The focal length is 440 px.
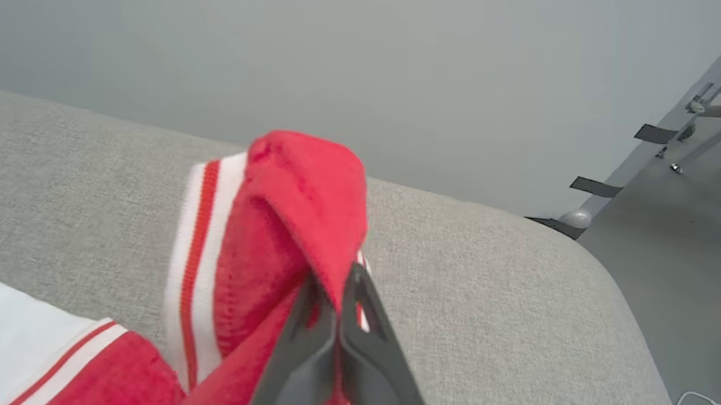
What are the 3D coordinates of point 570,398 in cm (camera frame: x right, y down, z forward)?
(13.1, 12.3, 27.9)

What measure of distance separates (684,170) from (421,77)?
1.28 metres

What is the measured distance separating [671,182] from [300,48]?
1293 millimetres

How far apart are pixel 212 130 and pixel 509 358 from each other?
46.1 cm

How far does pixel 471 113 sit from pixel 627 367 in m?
0.32

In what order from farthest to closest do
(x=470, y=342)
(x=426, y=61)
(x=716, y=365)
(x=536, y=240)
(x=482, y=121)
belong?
(x=716, y=365) > (x=482, y=121) > (x=426, y=61) > (x=536, y=240) > (x=470, y=342)

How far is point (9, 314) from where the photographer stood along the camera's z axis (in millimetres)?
197

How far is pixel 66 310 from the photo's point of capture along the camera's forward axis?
21.0 cm

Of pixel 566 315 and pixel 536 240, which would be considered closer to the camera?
pixel 566 315

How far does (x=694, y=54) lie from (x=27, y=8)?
72.6 centimetres

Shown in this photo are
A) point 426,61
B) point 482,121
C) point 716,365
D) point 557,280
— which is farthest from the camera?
point 716,365

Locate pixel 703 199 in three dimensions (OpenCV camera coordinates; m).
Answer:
(0.984, -0.007, 1.340)

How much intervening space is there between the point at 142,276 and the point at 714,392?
3.367ft

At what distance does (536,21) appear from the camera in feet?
1.53

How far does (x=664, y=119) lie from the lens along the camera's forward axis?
53.8cm

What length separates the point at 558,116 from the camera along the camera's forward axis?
0.54 meters

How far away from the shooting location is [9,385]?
0.18 meters

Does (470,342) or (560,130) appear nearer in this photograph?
(470,342)

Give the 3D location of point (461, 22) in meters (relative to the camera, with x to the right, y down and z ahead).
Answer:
(0.102, -0.182, 0.473)

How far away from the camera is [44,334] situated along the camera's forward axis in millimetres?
197

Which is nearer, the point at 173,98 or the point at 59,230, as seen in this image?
the point at 59,230

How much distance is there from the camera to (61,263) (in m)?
0.23

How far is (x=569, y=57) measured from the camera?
19.39 inches
